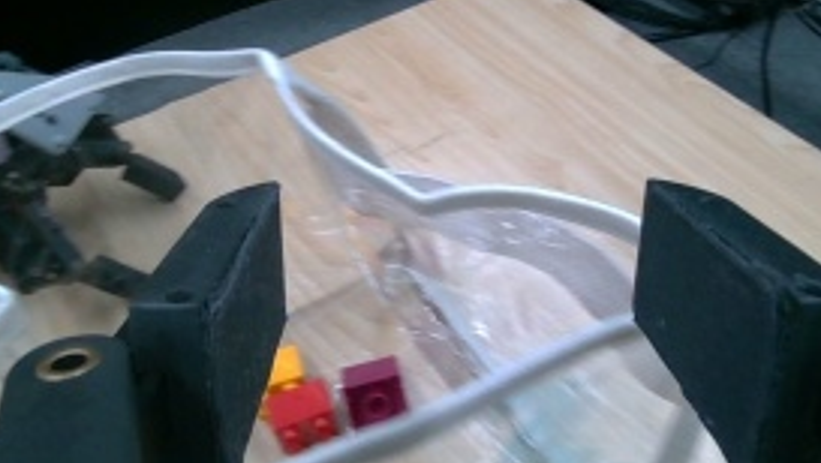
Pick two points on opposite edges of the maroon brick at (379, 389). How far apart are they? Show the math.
True size ≈ 3.1 cm
Edges: (343, 400), (401, 384)
Size in pixels = √((401 − 343)² + (400 − 384)²) = 60 px
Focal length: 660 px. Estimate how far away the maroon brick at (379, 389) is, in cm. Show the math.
Depth = focal length × true size / size in pixels = 660 × 3.1 / 60 = 34.1 cm
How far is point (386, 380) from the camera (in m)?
0.335
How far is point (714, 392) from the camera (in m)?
0.080
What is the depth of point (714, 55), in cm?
160.4
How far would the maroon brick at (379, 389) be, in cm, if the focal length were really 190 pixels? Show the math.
Depth = focal length × true size / size in pixels = 190 × 3.1 / 60 = 9.8 cm
